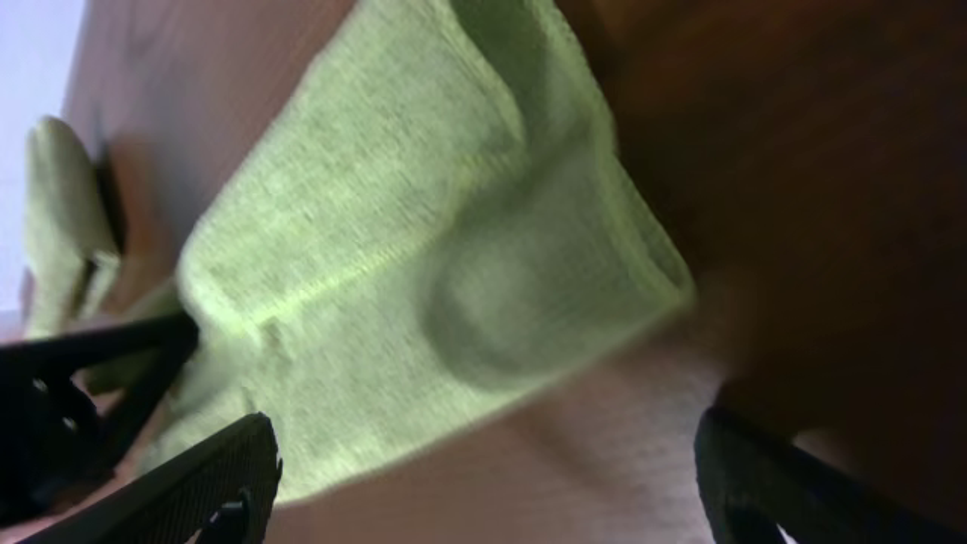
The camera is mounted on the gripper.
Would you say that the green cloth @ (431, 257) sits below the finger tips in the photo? no
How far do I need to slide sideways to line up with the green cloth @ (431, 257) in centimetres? left 1.3
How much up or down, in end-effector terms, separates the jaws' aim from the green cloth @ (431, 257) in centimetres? up 2.0
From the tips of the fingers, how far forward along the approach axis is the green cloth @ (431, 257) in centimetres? 4.7
